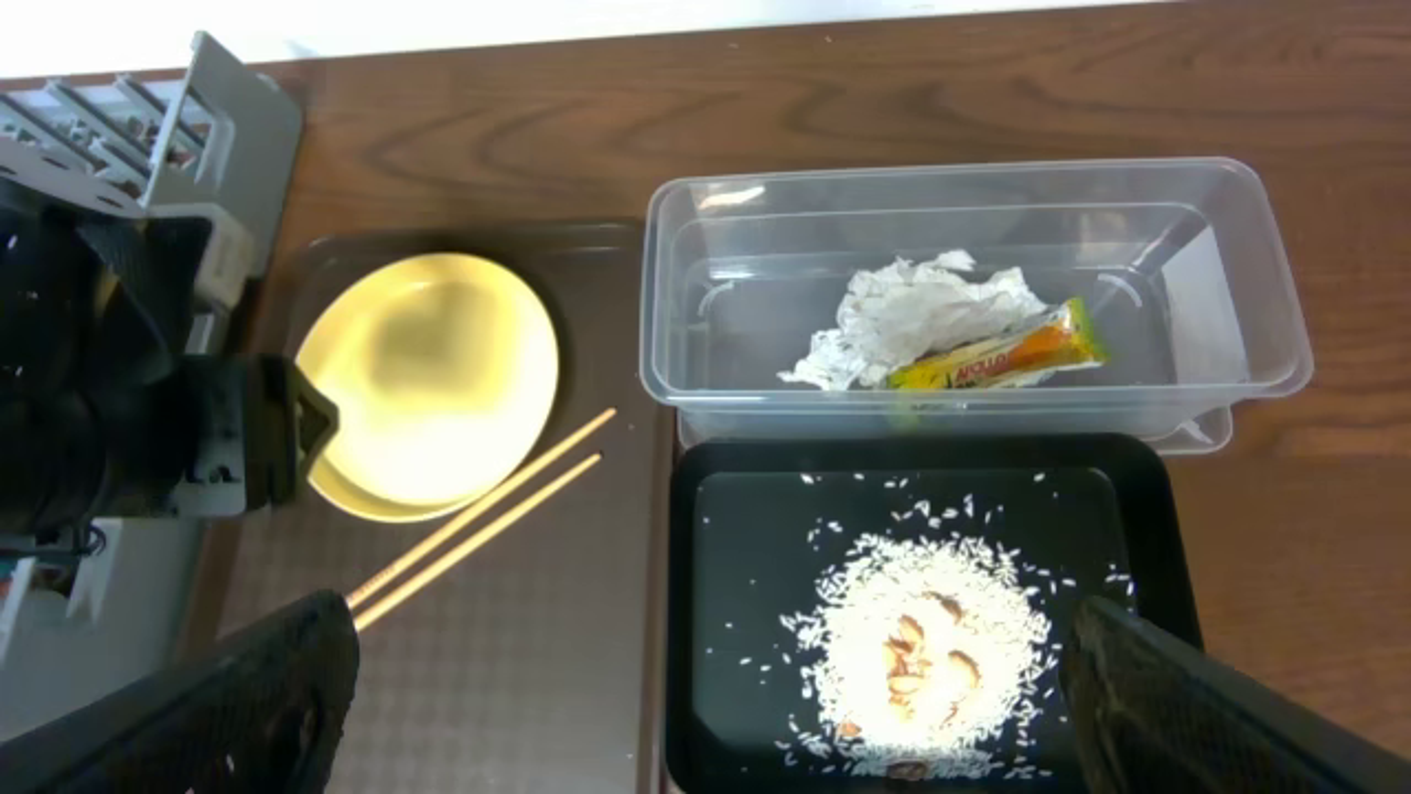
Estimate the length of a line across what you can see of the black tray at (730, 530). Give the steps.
Actual size: about 27.3 cm
Edge pixels: (669, 615), (1196, 615)
Apparent size = 1196 - 669 = 527 px
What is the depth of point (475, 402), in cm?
47.5
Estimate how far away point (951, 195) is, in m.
0.40
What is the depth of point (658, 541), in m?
0.43
